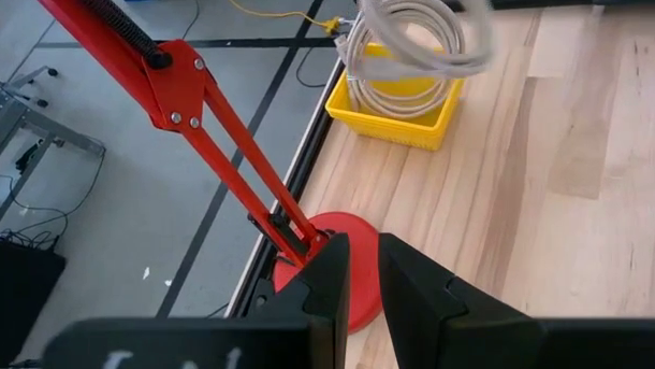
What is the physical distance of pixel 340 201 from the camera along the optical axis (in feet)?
1.534

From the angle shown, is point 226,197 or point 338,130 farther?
point 226,197

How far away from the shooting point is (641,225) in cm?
32.0

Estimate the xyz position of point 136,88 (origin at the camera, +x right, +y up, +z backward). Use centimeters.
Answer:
(-10.2, 5.1, -18.8)

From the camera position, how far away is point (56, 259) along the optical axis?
2032mm

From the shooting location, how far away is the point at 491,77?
452 mm

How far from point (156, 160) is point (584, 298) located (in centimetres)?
221.2

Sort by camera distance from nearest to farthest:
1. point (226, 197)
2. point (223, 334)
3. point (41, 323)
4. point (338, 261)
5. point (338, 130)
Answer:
1. point (223, 334)
2. point (338, 261)
3. point (338, 130)
4. point (226, 197)
5. point (41, 323)

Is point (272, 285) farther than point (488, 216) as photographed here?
Yes

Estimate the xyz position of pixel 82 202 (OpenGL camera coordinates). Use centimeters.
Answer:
(-158.2, -11.8, -224.7)

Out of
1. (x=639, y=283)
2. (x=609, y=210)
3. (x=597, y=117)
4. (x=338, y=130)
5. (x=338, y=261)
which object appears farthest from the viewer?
(x=338, y=130)

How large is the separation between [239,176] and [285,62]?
1876 millimetres

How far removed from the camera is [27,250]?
1914 mm

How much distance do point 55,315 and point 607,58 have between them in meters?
2.513

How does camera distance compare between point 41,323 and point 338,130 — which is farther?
point 41,323

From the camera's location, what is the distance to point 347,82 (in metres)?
0.454

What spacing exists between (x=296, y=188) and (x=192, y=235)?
1411 millimetres

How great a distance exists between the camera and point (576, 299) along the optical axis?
31.7 centimetres

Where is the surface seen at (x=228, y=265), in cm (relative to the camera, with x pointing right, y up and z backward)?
(-44.6, -36.3, -156.3)

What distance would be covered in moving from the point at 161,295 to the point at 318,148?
1.489 m

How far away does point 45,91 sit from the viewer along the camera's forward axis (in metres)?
3.174

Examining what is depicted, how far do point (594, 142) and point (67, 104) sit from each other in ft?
11.781

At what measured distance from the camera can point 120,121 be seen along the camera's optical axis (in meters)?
2.476
